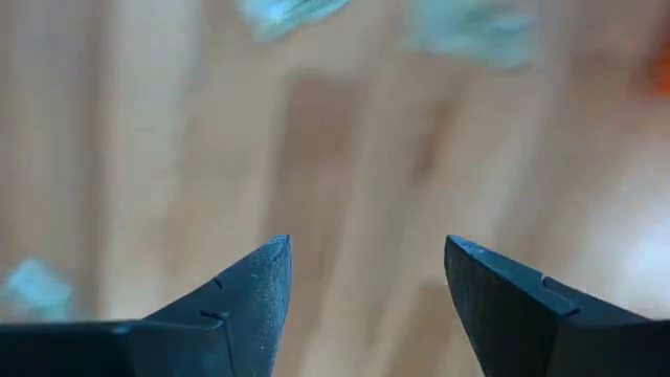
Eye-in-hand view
What's the straight distance from the spot at pixel (637, 60) over to the spot at pixel (496, 312)? [inches] Tell me briefly.
=> About 6.9 inches apart.
Distance of the spot at pixel (637, 60) from the lens? [inches] Tell me briefly.
=> About 6.7 inches.
From this vantage point, how far off is the spot at pixel (297, 124)? [inches] Answer in a sentence.
=> It's about 7.0 inches away.
From where this photo was taken, how far away is the spot at pixel (102, 66)? [inches] Answer in a sentence.
=> I'd say 6.6 inches.
How far is the spot at pixel (530, 304) from me, looking through this camera? [inches] Tell me briefly.
=> Maybe 2.6 inches.
Please report the distance between the lens and the spot at pixel (262, 353). [inches] Answer in a sentence.
=> I'd say 3.0 inches.
Could you estimate how far the spot at pixel (496, 312) is from the camera? [inches] Tell me briefly.
=> Approximately 3.0 inches.
Can you tell how far the spot at pixel (29, 202) is from the camera? [inches] Answer in a sentence.
=> The depth is 7.3 inches.
